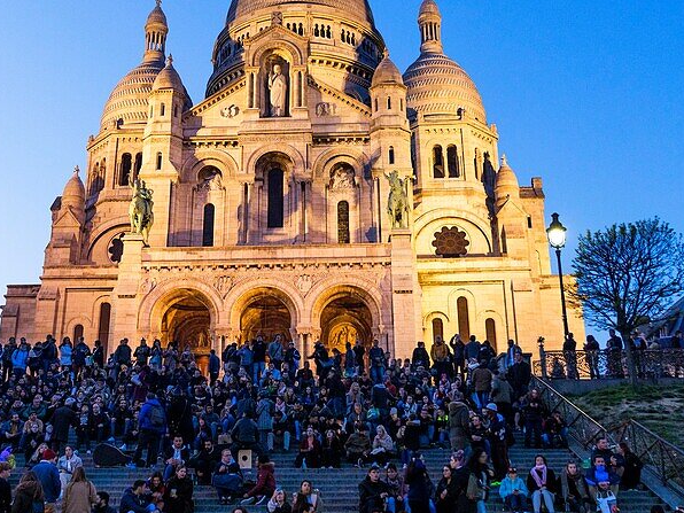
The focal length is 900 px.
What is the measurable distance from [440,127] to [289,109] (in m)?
13.6

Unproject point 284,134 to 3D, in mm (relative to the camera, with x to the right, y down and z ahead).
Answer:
(-2740, -5734, 42108)

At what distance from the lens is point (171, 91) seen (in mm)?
42522

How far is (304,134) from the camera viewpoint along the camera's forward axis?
138 ft

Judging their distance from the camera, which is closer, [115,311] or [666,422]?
[666,422]

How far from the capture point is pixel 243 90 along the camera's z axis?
4381 cm

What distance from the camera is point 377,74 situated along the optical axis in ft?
143

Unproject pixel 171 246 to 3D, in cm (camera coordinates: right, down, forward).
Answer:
(-767, -47, 4005)

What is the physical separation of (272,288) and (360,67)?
2211 centimetres

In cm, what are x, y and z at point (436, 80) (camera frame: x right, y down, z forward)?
(580, -1084, 5562)

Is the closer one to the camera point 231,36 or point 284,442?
point 284,442

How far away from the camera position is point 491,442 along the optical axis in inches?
670

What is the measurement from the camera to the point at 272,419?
20121mm

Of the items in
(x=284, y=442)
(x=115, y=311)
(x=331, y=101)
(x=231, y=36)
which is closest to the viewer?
(x=284, y=442)

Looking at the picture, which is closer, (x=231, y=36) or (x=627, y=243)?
(x=627, y=243)

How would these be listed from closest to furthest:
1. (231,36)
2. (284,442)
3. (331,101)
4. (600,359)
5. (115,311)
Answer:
(284,442) → (600,359) → (115,311) → (331,101) → (231,36)

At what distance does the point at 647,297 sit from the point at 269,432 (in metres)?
25.2

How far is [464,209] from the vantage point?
5085 cm

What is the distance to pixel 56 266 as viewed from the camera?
46.5 meters

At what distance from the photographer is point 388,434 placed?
771 inches

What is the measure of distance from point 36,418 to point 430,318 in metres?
28.2

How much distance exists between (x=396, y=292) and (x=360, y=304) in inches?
165

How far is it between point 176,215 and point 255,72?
8439 millimetres
